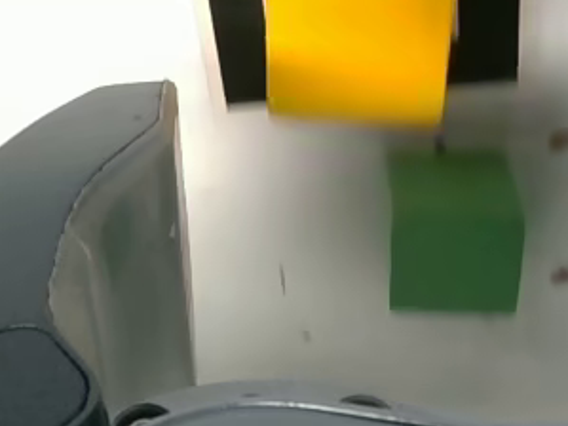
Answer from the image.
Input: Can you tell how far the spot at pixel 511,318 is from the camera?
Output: ~307 millimeters
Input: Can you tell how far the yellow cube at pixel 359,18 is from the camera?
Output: ~165 millimeters
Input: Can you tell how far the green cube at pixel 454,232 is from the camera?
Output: ~241 millimeters
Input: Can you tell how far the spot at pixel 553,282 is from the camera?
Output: ~296 millimeters
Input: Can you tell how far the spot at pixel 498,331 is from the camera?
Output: ~311 millimeters
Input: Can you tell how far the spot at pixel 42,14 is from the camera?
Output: ~252 millimeters
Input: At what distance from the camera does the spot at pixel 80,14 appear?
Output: ~251 millimeters
